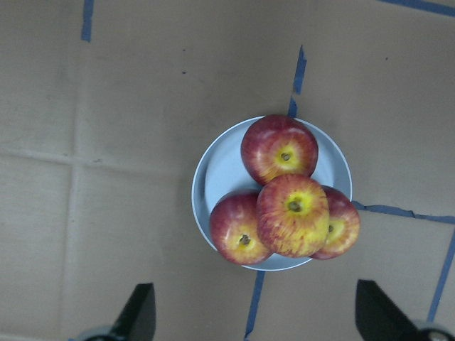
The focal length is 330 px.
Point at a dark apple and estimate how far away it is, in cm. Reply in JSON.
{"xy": [279, 145], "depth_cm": 31.4}
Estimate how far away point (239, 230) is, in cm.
32.8
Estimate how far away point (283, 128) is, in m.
0.315
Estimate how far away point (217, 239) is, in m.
0.338
